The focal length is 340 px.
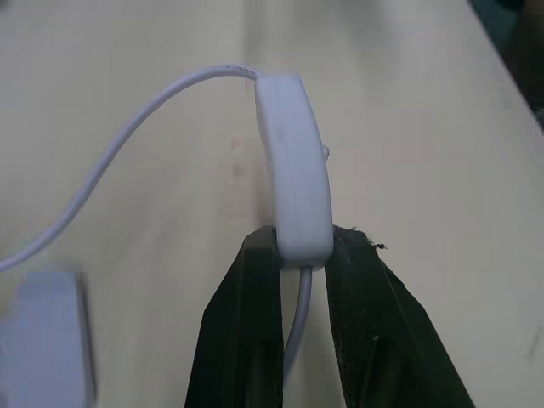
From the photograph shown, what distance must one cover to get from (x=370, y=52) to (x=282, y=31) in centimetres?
6.8

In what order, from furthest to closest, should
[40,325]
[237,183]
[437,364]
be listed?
[237,183] → [40,325] → [437,364]

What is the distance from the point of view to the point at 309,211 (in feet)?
0.255

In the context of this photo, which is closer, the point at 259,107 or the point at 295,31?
the point at 259,107

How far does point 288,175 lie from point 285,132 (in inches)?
0.49

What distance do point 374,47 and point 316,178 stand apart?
0.592ft

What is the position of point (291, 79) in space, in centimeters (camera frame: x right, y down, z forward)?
(0.5, -3.5, 9.3)

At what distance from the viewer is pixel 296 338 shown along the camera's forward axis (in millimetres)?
91

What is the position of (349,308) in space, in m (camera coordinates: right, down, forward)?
(0.016, 0.021, 0.067)

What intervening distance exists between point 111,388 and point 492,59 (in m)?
0.267

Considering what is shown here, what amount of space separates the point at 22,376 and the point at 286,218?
4.93 inches

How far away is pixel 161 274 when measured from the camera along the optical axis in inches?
6.21

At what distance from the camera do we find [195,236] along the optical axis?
166 millimetres

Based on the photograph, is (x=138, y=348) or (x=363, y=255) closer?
(x=363, y=255)

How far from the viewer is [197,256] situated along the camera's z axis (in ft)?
0.527

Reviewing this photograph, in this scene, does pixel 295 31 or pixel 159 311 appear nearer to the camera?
pixel 159 311

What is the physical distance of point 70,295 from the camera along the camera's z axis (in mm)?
147

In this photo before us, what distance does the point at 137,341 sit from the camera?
0.144 metres

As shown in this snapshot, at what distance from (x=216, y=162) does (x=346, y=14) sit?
15.5cm

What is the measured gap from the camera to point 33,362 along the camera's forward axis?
0.129m

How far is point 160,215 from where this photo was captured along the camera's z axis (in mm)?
175

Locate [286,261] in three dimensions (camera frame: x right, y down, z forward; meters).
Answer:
(0.003, 0.013, 0.078)

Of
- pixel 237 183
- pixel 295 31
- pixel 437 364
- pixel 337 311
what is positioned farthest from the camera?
pixel 295 31
